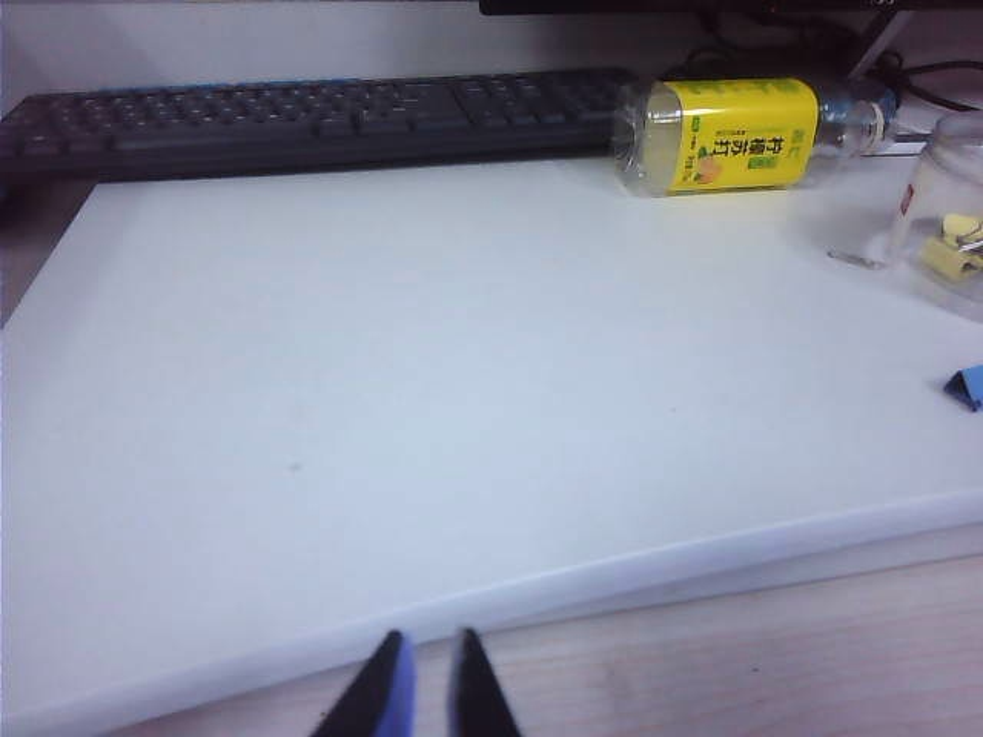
How far must I translate sideways so my jaws align with the tiny yellowish binder clips at (956, 244) (millimetres)? No need to be exact.
right by 221
Quick check: fingertips to the tiny yellowish binder clips at (956, 244), along the approach axis, how far (millimetres)? No need to be exact.
257
